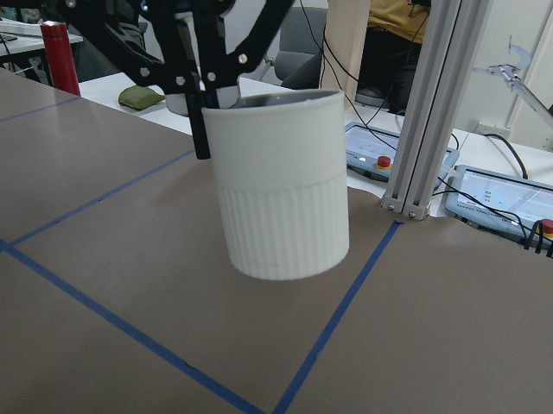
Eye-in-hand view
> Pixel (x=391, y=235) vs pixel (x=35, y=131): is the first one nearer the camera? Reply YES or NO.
YES
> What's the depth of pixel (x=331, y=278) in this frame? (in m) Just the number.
0.490
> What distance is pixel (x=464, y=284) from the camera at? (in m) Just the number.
0.494
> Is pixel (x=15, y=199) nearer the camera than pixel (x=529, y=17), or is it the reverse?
pixel (x=15, y=199)
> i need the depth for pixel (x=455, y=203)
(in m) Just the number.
0.792
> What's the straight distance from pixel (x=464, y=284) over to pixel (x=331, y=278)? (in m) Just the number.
0.165
